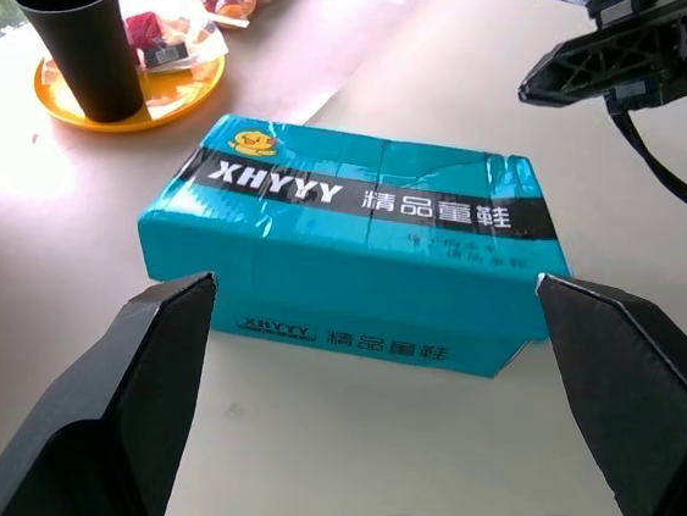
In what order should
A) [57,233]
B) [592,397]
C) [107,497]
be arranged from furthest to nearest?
[57,233] > [592,397] > [107,497]

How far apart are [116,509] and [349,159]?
0.265m

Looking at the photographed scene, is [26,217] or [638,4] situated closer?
[638,4]

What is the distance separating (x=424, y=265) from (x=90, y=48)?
13.38 inches

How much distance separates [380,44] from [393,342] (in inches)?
16.33

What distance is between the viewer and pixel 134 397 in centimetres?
6.3

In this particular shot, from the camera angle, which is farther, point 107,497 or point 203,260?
point 203,260

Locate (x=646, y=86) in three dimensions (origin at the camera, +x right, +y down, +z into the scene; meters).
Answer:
(0.157, -0.090, 0.250)

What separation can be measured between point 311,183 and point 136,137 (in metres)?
0.269

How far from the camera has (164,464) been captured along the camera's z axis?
7.1cm

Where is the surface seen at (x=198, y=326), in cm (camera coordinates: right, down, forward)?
(-2.8, 1.3, 9.1)

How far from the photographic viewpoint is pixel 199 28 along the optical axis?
0.521m

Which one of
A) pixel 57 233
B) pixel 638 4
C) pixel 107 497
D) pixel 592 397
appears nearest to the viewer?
pixel 107 497

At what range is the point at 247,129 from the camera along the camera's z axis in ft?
1.055

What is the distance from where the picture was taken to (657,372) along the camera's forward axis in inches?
2.63

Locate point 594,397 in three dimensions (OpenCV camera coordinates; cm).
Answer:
(4.3, 2.4, 8.1)

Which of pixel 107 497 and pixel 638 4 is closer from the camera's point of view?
pixel 107 497

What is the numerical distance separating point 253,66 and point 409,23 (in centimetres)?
21.1

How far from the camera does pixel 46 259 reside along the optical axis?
381 millimetres

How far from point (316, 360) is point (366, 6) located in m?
0.501

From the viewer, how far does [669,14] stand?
0.741 ft

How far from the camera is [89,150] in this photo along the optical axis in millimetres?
458

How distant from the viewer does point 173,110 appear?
0.475 m
